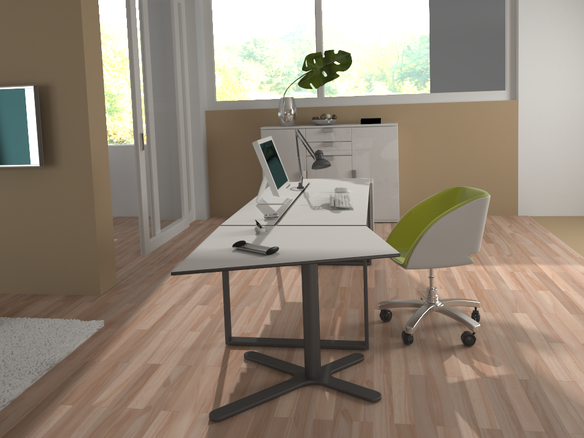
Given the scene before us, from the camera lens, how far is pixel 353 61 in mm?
6127

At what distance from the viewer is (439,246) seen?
9.80 feet

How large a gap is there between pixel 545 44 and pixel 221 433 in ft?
17.4

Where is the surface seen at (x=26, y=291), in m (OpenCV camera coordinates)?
(-1.99, 0.53, 4.12)

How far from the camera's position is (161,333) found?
3338mm

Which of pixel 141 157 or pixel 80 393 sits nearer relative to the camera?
pixel 80 393

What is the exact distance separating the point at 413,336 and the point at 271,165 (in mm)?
1337

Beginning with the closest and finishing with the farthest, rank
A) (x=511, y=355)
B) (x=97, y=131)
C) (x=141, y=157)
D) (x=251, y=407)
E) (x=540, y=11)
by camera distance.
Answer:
1. (x=251, y=407)
2. (x=511, y=355)
3. (x=97, y=131)
4. (x=141, y=157)
5. (x=540, y=11)

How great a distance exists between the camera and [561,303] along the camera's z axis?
11.7ft

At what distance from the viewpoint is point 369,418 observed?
2417mm

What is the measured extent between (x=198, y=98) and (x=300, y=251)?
4246 millimetres

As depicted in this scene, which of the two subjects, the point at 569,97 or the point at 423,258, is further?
the point at 569,97

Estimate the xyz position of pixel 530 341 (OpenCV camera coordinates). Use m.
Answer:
(1.31, 0.67, 3.06)

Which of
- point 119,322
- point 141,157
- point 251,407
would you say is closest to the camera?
point 251,407

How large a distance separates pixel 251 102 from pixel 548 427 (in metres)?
4.91

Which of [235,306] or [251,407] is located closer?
[251,407]

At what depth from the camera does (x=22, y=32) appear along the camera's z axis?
370 centimetres

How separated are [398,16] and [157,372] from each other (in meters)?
4.76

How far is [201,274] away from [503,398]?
257 centimetres

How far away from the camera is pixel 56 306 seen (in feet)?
12.6

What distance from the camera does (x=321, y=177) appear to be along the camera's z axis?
599 centimetres

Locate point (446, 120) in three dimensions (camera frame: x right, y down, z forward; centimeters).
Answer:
(175, -111, 601)

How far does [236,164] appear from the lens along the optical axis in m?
6.50
